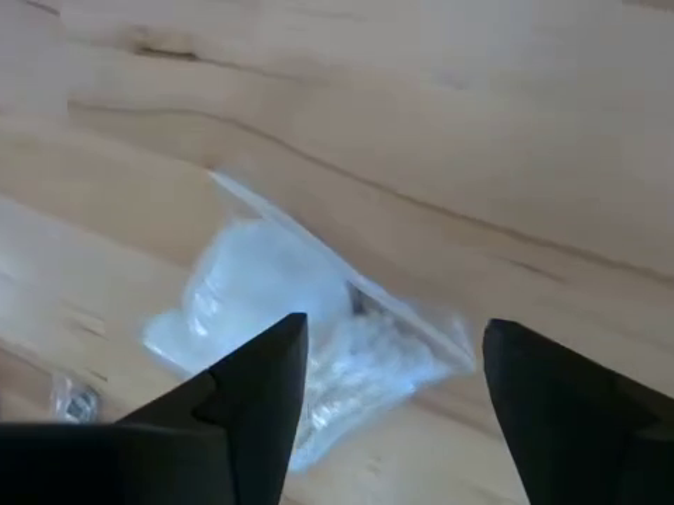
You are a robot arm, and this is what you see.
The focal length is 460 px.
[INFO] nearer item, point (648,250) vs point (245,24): point (648,250)
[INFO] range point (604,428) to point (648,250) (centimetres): 8
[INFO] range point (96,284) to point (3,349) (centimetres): 10
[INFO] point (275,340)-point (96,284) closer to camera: point (275,340)
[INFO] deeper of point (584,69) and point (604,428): point (584,69)
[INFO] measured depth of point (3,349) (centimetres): 27
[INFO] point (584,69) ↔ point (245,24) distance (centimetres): 10
